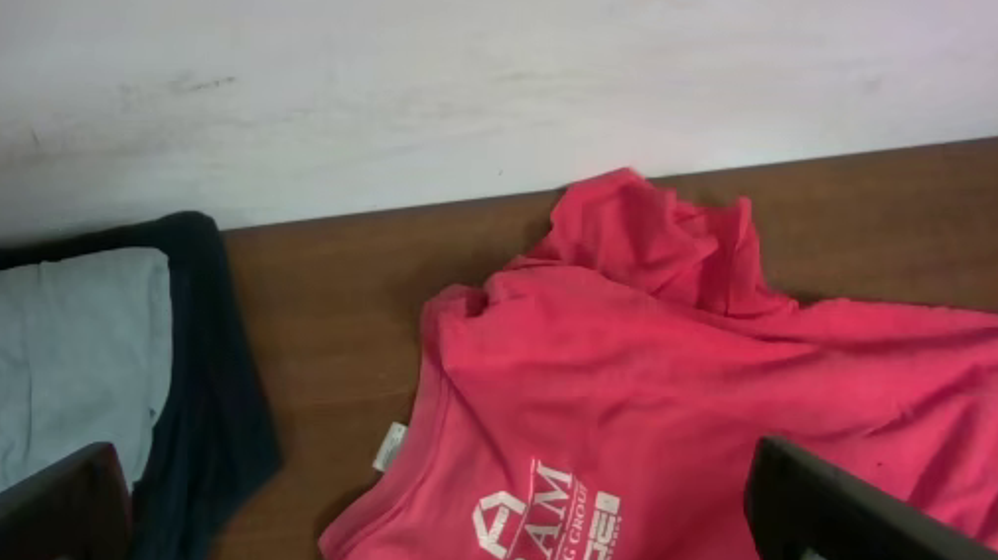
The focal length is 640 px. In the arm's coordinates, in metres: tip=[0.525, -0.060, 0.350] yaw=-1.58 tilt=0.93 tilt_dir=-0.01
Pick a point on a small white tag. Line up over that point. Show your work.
Small white tag: pixel (393, 440)
Where the gripper would land: (435, 552)
Error right in the picture ≈ -0.030 m
Error up in the picture ≈ 0.072 m
Picture right, in the arm's axes = (cos(yaw), sin(yaw)) = (cos(-1.58), sin(-1.58)) = (-0.009, -1.000)
Picture up, in the arm's axes = (-sin(yaw), cos(yaw)) = (1.000, -0.009)
Move = error right · picture right + error up · picture up = -0.030 · (-0.009, -1.000) + 0.072 · (1.000, -0.009) = (0.072, 0.029) m
New position = tip + move = (0.525, -0.060) + (0.072, 0.029) = (0.597, -0.031) m
Distance to move = √(0.072² + 0.029²) = 0.078 m
Lined up before the move (within 0.02 m)? 0.078 ≥ 0.02, so no
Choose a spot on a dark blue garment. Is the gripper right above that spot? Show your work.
Dark blue garment: pixel (213, 460)
Where the gripper would land: (435, 552)
Error right in the picture ≈ -0.146 m
Error up in the picture ≈ 0.053 m
Picture right, in the arm's axes = (cos(yaw), sin(yaw)) = (cos(-1.58), sin(-1.58)) = (-0.009, -1.000)
Picture up, in the arm's axes = (-sin(yaw), cos(yaw)) = (1.000, -0.009)
Move = error right · picture right + error up · picture up = -0.146 · (-0.009, -1.000) + 0.053 · (1.000, -0.009) = (0.054, 0.146) m
New position = tip + move = (0.525, -0.060) + (0.054, 0.146) = (0.579, 0.086) m
Distance to move = √(0.054² + 0.146²) = 0.156 m
Lined up (within 0.02 m)? 0.156 ≥ 0.02, so no
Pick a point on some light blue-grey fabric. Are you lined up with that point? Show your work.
Light blue-grey fabric: pixel (20, 363)
Where the gripper would land: (435, 552)
Error right in the picture ≈ -0.248 m
Error up in the picture ≈ 0.096 m
Picture right, in the arm's axes = (cos(yaw), sin(yaw)) = (cos(-1.58), sin(-1.58)) = (-0.009, -1.000)
Picture up, in the arm's axes = (-sin(yaw), cos(yaw)) = (1.000, -0.009)
Move = error right · picture right + error up · picture up = -0.248 · (-0.009, -1.000) + 0.096 · (1.000, -0.009) = (0.098, 0.247) m
New position = tip + move = (0.525, -0.060) + (0.098, 0.247) = (0.623, 0.187) m
Distance to move = √(0.098² + 0.247²) = 0.266 m
Lined up (within 0.02 m)? 0.266 ≥ 0.02, so no
